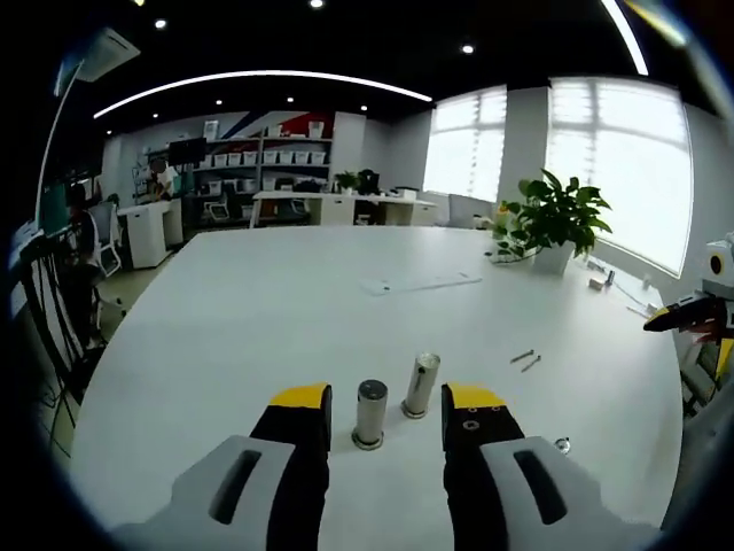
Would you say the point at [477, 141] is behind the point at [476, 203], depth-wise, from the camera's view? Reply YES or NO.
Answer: YES
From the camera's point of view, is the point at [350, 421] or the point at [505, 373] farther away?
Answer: the point at [505, 373]
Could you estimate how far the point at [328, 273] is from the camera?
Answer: 48.2 centimetres
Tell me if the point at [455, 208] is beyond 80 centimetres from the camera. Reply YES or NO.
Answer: YES
